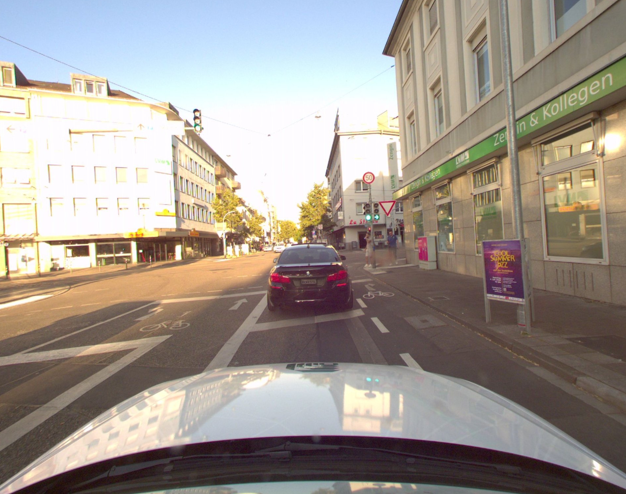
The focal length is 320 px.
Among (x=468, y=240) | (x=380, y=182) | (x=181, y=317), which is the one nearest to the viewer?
(x=181, y=317)

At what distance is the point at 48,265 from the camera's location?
1135 inches

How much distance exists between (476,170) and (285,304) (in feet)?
23.1

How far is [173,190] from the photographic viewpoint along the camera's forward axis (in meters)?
34.5

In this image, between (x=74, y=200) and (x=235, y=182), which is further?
(x=235, y=182)

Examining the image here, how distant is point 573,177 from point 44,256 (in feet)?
122

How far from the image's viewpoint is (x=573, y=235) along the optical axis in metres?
6.61

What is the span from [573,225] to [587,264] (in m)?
0.78

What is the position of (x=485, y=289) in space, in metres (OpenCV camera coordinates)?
(2.68, 0.66, 5.05)

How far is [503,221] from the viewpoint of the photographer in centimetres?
830

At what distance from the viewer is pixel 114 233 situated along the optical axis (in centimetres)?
3096

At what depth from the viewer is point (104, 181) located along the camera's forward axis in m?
36.2

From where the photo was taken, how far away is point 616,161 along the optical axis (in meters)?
5.24

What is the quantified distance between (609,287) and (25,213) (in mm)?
38547

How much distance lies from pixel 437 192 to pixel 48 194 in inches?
1319

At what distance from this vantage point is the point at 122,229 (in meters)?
31.2

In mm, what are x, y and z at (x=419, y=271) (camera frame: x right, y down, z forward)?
(4067, 936, 12366)

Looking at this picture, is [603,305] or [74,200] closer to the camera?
[603,305]

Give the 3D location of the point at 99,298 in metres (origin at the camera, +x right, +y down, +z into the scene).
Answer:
(-6.80, 1.62, 10.06)

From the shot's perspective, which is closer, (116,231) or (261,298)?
(261,298)

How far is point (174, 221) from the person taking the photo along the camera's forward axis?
34372mm

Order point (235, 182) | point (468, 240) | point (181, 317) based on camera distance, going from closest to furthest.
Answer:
1. point (181, 317)
2. point (468, 240)
3. point (235, 182)

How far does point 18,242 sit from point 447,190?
36535 mm
